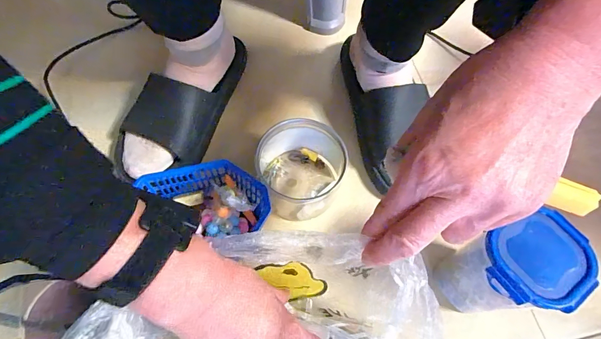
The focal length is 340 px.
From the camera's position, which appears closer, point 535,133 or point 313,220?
point 535,133

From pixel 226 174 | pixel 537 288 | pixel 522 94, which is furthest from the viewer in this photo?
pixel 226 174

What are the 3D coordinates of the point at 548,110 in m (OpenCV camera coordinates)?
(0.124, -0.029, 0.171)

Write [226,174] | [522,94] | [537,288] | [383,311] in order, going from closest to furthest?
[522,94]
[537,288]
[383,311]
[226,174]

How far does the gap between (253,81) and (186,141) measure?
154 mm

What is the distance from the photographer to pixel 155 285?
0.211 m

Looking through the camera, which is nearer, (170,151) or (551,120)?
(551,120)

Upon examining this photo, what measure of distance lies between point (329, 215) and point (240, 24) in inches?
12.91

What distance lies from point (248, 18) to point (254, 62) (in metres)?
0.072

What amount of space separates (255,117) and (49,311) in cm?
32.6

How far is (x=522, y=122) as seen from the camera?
0.559 ft

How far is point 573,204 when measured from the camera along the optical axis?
210mm

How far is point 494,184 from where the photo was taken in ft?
0.565

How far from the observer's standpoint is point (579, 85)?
0.169 metres

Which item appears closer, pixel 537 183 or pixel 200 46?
pixel 537 183

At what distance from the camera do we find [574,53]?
162 mm

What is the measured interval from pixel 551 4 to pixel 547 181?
0.289 ft

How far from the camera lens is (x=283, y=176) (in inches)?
17.71

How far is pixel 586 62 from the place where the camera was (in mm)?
163

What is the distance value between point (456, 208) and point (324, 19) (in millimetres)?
472

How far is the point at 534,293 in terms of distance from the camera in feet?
0.844

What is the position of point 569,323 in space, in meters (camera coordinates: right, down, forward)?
(0.300, 0.171, 0.381)

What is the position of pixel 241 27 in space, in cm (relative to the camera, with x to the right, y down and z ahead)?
(-9.2, -22.1, 53.3)
